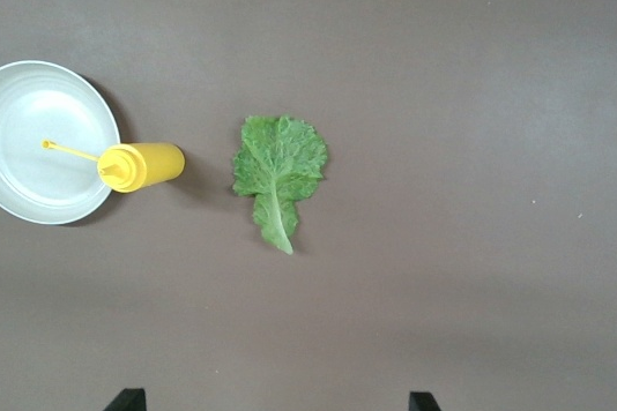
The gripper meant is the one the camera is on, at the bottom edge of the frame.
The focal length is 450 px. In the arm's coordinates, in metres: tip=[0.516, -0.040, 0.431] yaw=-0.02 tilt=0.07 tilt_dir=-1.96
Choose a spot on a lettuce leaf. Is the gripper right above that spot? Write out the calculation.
Lettuce leaf: at (281, 156)
Going straight down, the gripper lands at: (308, 225)
Offset right in the image ≈ -0.032 m
Offset up in the image ≈ 0.090 m
Image right, in the arm's axes = (cos(yaw), sin(yaw)) = (cos(-0.02), sin(-0.02)) = (1.000, -0.020)
Image up, in the arm's axes = (-sin(yaw), cos(yaw)) = (0.020, 1.000)
Move = offset right × image right + offset up × image up = -0.032 × (1.000, -0.020) + 0.090 × (0.020, 1.000) = (-0.030, 0.091) m
Target = tip + move = (0.516, -0.040) + (-0.030, 0.091) = (0.486, 0.051) m
Length of the move = √((-0.030)² + 0.091²) = 0.096 m
Lined up (within 0.02 m)? 0.096 ≥ 0.02, so no
